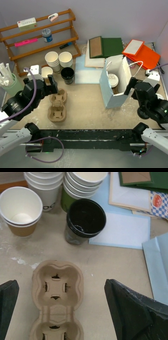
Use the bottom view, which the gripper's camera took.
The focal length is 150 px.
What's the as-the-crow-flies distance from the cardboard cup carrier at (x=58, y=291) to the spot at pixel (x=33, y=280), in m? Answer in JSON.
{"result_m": 0.071}
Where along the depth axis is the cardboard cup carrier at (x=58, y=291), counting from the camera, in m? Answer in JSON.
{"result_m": 0.335}
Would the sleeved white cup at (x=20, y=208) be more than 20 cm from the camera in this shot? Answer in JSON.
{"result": true}
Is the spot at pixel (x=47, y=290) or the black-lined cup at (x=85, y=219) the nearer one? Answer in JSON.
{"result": "spot at pixel (x=47, y=290)"}
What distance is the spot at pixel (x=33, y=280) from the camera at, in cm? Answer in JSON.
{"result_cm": 28.5}
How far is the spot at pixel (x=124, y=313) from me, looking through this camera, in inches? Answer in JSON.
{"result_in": 4.2}
